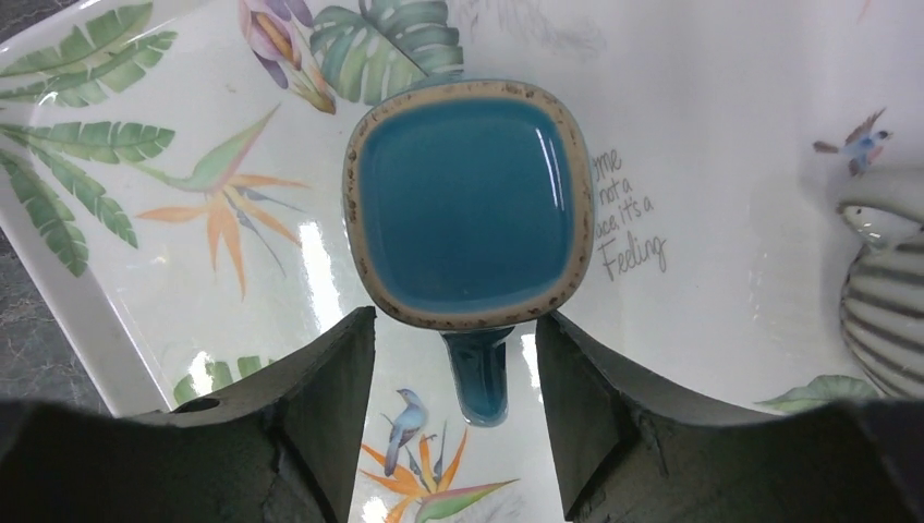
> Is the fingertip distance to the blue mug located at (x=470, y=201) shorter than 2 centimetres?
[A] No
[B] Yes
A
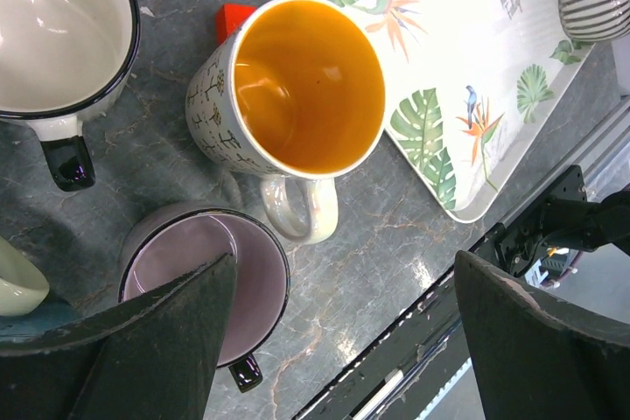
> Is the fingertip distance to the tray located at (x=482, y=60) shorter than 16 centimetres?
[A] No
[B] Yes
A
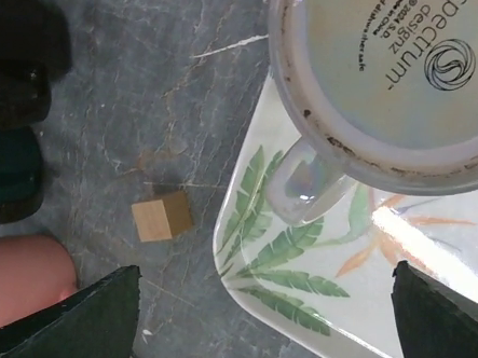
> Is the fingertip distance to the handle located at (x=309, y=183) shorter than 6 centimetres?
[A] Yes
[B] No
A
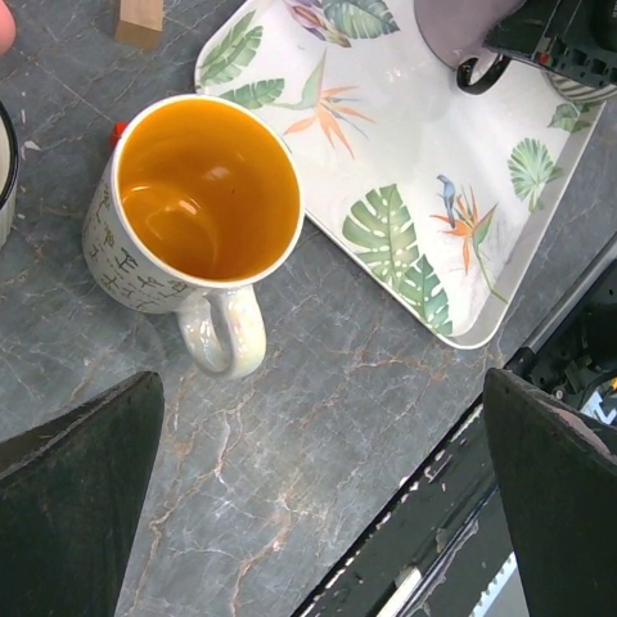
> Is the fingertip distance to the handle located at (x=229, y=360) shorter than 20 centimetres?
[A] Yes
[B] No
A
